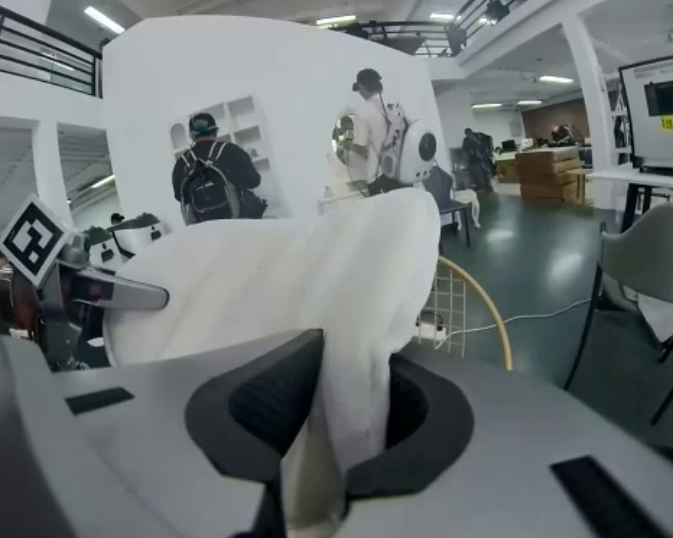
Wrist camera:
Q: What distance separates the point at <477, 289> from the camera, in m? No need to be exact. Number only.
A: 0.40
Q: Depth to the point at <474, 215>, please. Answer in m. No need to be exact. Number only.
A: 2.19
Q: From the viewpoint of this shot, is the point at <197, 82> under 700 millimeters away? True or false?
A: false
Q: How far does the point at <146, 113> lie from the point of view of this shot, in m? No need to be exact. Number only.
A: 1.58
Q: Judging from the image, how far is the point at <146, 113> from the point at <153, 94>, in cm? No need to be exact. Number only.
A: 23
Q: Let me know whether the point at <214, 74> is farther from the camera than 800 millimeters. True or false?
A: true
